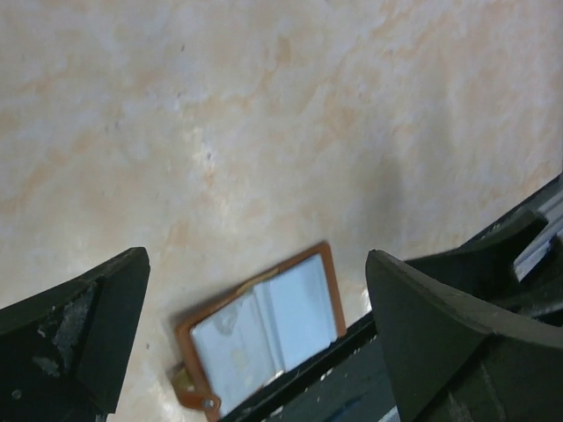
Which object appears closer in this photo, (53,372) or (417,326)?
(53,372)

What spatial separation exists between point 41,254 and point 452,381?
9.36 inches

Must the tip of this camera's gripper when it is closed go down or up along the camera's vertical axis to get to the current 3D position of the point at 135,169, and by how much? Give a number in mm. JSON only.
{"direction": "up", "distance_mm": 48}

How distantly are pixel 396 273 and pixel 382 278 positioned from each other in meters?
0.013

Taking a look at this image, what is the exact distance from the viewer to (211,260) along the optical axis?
0.297 m

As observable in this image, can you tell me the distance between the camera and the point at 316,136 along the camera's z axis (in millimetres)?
327

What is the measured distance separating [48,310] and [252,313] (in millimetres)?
247

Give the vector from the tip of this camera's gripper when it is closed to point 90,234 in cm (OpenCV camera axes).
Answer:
(-11.6, -0.4, 9.4)

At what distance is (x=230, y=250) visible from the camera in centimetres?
30.4

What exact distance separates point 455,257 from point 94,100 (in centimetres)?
30.4

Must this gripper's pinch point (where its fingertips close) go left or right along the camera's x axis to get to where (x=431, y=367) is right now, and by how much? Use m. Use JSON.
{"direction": "right", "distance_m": 0.047}

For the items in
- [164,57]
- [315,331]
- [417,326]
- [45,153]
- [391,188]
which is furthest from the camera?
[391,188]

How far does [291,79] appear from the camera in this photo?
0.990ft

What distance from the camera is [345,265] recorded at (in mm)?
379

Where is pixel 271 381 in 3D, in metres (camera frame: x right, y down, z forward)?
(-0.010, 0.159, 0.353)

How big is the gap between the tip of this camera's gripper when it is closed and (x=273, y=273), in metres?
0.181

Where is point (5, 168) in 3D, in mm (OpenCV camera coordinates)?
(-161, -25, 209)

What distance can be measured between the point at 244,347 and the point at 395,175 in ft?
0.727

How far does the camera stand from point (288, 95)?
0.303 metres

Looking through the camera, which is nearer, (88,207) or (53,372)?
(53,372)

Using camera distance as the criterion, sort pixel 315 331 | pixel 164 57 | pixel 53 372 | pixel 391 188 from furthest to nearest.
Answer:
pixel 391 188
pixel 315 331
pixel 164 57
pixel 53 372

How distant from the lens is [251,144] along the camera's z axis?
11.58 inches

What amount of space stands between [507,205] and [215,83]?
1.424 feet

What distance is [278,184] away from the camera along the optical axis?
0.316 m

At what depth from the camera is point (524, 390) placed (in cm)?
6.3

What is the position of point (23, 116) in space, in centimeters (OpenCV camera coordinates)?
(-15.0, -5.5, 20.9)

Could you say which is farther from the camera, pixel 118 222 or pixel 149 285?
pixel 149 285
